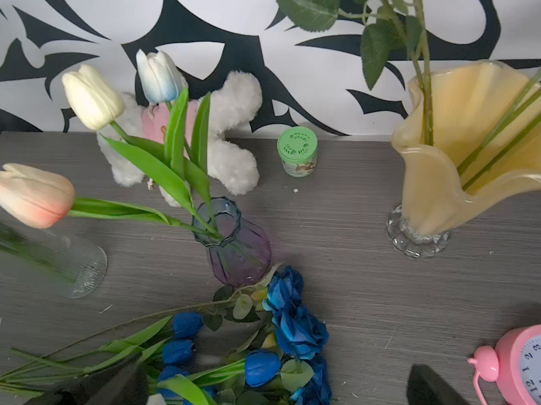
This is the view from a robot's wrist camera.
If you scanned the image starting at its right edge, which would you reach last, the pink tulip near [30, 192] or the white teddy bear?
The pink tulip
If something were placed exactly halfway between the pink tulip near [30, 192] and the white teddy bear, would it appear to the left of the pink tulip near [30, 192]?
No
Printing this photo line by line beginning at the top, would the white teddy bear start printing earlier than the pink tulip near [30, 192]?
Yes
